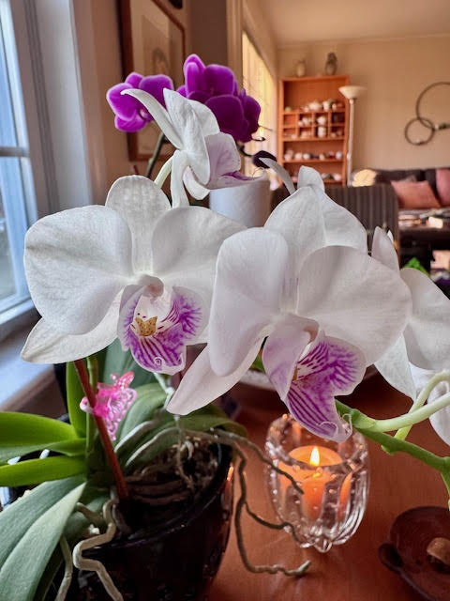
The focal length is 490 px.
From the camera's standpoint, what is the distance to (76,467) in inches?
15.8

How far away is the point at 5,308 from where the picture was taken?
97 centimetres

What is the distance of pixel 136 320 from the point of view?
21cm

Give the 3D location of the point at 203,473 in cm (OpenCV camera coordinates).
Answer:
(-2, 16, 45)

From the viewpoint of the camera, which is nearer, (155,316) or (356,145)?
(155,316)

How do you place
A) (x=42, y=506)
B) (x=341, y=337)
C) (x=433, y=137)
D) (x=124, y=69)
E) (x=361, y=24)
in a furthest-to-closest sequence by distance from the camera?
(x=433, y=137), (x=361, y=24), (x=124, y=69), (x=42, y=506), (x=341, y=337)

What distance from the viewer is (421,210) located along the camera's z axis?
16.4 ft

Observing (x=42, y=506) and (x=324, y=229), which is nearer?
(x=324, y=229)

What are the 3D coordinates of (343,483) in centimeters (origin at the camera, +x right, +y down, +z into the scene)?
(12, 19, 51)

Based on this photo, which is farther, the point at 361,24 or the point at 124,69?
the point at 361,24

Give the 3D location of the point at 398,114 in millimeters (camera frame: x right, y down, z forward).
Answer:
(1982, -2121, 5570)

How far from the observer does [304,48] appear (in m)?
5.46

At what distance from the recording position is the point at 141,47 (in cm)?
130

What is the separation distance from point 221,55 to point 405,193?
3756mm

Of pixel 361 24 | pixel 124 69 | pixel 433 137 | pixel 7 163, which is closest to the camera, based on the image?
pixel 7 163

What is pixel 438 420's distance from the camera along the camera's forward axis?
0.24 meters

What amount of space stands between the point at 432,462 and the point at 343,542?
342 millimetres

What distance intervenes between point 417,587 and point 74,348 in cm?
41

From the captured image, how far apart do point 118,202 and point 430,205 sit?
18.0 feet

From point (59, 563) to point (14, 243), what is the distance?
824 mm

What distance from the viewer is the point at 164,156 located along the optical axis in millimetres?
1578

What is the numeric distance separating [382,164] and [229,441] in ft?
19.2

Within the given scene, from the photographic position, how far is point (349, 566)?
19.9 inches
